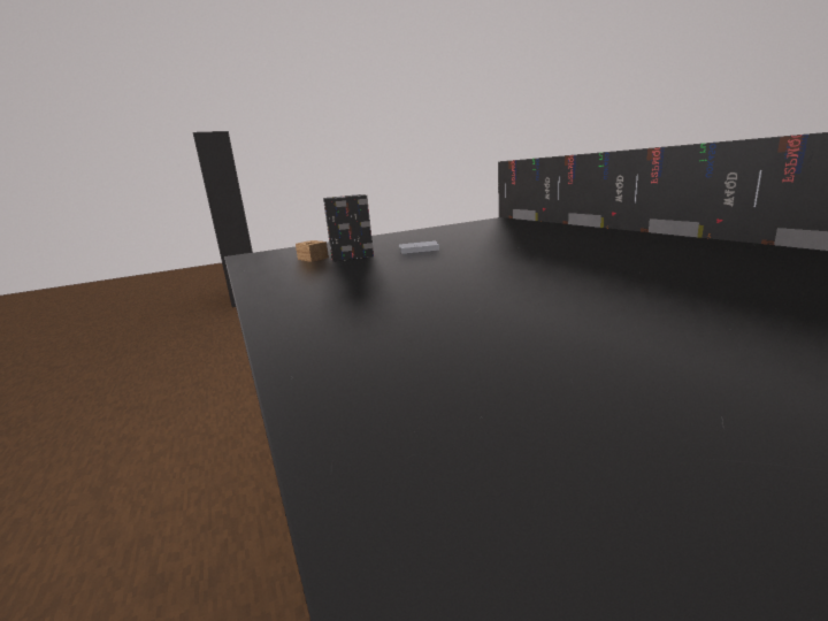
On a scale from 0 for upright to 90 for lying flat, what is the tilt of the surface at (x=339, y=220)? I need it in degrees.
0
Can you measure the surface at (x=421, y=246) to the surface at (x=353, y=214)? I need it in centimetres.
19.6
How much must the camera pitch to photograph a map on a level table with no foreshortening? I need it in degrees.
72
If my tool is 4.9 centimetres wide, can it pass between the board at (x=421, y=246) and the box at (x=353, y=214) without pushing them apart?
Yep.
